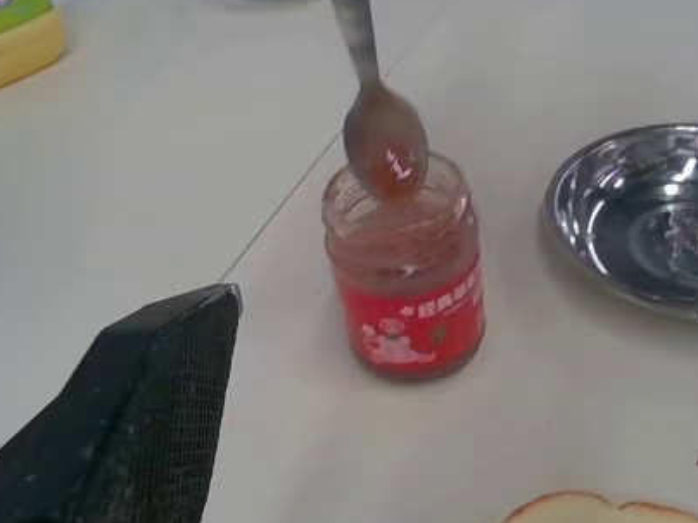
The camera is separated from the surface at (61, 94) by 53.0 centimetres.
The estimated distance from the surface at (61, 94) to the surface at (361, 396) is 38.3 centimetres.
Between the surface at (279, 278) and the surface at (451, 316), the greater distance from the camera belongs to the surface at (279, 278).
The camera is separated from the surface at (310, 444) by 26.1 centimetres.
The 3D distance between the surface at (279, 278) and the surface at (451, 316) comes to 10.9 centimetres.
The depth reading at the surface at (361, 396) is 27.4 centimetres.
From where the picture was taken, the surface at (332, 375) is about 28.4 centimetres away.
